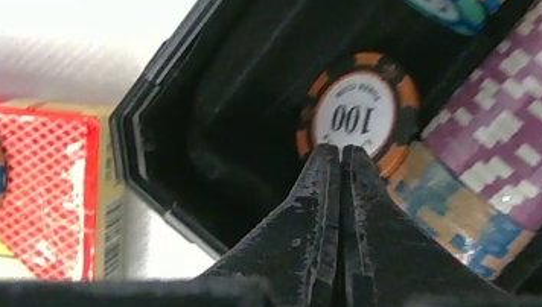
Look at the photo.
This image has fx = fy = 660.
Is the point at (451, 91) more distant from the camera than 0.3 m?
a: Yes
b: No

b: No

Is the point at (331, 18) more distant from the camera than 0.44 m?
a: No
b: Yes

a: No

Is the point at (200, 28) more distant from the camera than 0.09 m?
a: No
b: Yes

b: Yes

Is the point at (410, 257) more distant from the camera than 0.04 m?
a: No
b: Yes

b: Yes

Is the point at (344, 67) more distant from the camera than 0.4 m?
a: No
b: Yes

a: No

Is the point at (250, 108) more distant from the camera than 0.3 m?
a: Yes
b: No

b: No

